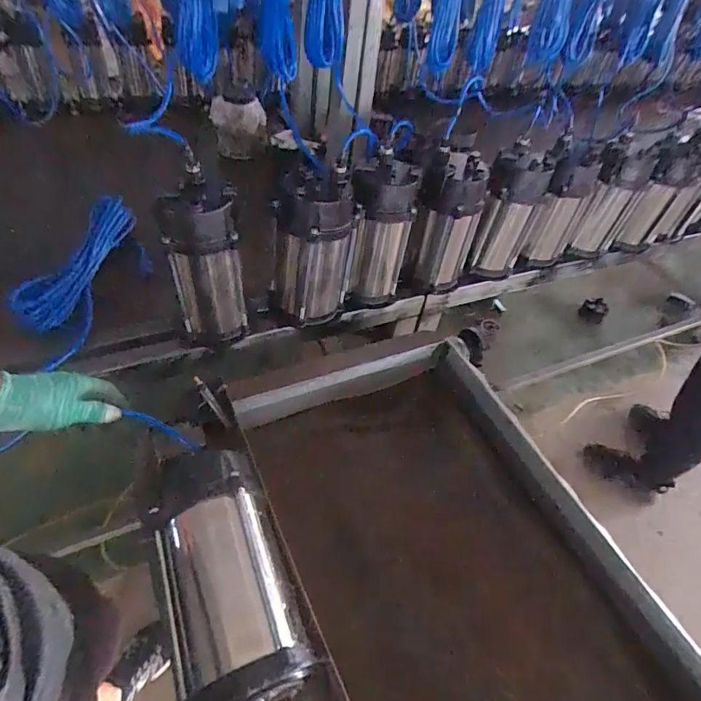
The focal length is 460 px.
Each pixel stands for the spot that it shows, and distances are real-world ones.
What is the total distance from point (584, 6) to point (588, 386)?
4.100ft

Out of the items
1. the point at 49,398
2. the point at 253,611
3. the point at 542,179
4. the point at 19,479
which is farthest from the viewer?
the point at 19,479

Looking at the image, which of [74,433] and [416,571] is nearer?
[416,571]

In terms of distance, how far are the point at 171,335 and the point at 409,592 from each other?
585 mm

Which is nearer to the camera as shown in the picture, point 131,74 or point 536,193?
point 536,193

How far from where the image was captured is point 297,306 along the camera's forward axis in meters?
0.815

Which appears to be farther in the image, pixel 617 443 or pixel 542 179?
pixel 617 443

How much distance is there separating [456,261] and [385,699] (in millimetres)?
779

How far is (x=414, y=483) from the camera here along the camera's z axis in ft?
2.703

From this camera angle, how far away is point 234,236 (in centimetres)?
65.2

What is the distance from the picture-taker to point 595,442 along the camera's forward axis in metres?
1.655

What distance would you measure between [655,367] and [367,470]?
1.652m

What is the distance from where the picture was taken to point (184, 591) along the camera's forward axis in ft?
1.519

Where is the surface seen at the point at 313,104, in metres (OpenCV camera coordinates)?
(-0.092, -0.602, 1.115)

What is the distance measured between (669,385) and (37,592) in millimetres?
2146

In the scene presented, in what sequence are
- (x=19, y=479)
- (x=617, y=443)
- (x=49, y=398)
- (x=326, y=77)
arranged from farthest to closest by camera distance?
1. (x=617, y=443)
2. (x=19, y=479)
3. (x=326, y=77)
4. (x=49, y=398)

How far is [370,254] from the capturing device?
846 mm

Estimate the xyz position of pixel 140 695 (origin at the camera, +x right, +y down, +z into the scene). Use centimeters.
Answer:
(-47.7, 78.5, 103.8)

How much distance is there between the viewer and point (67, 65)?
1.118 m

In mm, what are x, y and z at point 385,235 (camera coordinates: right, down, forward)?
(62, -203, 803)

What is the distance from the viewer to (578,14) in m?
1.073

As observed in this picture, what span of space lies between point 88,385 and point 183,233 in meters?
0.238

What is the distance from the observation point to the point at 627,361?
75.66 inches
